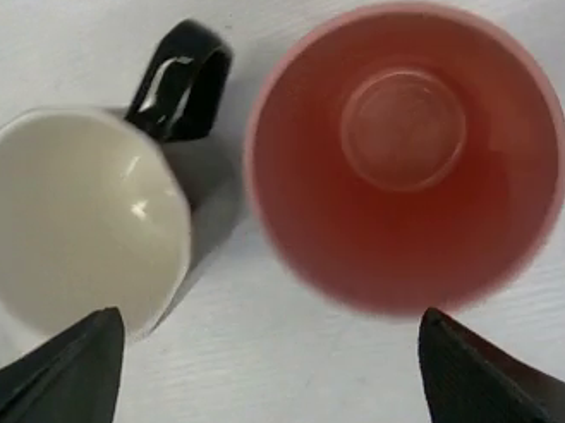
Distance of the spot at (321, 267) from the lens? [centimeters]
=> 20.3 centimeters.
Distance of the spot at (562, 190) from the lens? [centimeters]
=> 18.1 centimeters.
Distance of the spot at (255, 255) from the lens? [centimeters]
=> 33.3 centimeters.
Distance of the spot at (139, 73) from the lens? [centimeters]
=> 32.4 centimeters.
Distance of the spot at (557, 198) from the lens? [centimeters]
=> 18.1 centimeters.
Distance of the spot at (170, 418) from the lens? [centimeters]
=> 35.9 centimeters.
